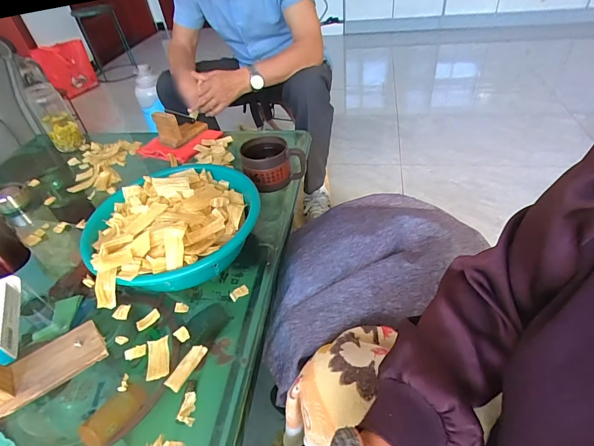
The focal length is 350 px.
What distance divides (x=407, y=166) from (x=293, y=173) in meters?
1.01

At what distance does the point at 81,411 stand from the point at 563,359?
0.80 metres

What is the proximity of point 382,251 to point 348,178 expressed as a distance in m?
1.05

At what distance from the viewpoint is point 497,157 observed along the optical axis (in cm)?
164.3

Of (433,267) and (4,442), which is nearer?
(433,267)

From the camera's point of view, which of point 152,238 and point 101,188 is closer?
point 152,238

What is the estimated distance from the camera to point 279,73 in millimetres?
1048

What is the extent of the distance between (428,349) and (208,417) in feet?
2.00

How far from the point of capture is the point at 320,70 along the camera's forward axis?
106.8 centimetres

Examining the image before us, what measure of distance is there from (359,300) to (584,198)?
1.147ft

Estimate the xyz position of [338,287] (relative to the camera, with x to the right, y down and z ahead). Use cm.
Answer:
(6.3, 9.7, 53.7)

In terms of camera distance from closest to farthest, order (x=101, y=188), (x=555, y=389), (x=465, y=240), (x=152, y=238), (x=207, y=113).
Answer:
(x=555, y=389)
(x=152, y=238)
(x=465, y=240)
(x=101, y=188)
(x=207, y=113)

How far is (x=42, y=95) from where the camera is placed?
87.5 centimetres

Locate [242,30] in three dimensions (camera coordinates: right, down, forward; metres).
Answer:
(-0.167, -0.591, 1.097)

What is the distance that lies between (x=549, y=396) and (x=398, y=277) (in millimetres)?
336

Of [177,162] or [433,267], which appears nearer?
[433,267]

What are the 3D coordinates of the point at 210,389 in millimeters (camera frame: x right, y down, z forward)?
(-182, 351, 755)

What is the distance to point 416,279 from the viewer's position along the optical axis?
550mm

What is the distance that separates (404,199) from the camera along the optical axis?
83.9 centimetres

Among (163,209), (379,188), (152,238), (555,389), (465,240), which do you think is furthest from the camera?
(379,188)

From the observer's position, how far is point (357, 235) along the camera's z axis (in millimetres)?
617

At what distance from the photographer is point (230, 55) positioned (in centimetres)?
132.5

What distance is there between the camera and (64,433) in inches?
25.40
